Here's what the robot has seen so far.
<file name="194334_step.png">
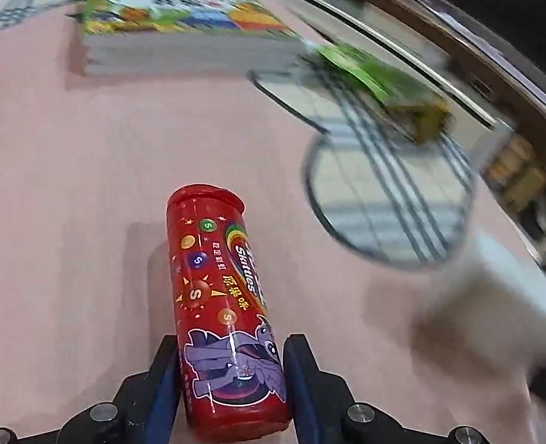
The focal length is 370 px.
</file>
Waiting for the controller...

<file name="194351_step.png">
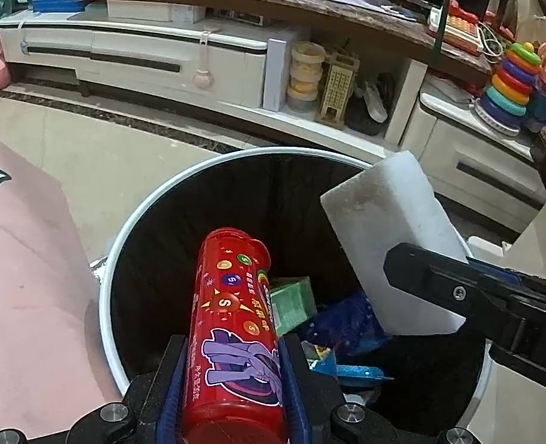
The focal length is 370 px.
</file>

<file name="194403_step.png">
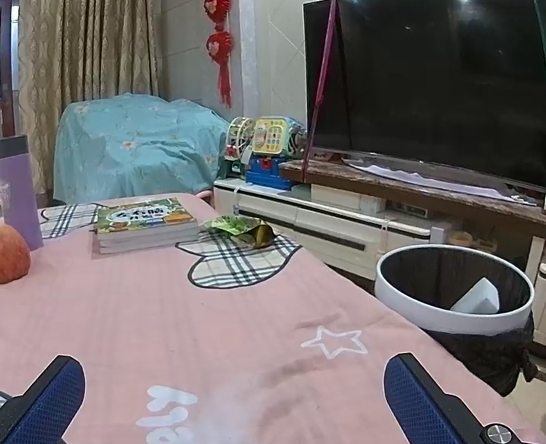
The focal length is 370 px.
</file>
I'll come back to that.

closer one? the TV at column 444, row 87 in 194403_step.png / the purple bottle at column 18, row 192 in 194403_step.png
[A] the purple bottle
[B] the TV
[A]
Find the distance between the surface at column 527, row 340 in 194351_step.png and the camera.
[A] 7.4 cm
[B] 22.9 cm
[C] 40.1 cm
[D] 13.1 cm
[A]
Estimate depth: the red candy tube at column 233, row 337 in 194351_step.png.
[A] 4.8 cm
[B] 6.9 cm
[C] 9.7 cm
[C]
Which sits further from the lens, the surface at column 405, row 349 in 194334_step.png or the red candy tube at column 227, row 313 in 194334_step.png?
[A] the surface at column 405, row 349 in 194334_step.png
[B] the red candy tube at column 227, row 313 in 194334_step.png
[A]
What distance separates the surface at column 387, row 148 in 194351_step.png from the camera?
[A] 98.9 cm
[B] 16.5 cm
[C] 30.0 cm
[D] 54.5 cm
[A]
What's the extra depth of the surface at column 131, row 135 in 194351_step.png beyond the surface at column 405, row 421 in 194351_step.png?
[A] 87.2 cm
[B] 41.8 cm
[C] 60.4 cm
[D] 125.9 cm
[A]
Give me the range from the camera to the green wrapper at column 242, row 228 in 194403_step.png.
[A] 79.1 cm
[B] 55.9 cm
[B]
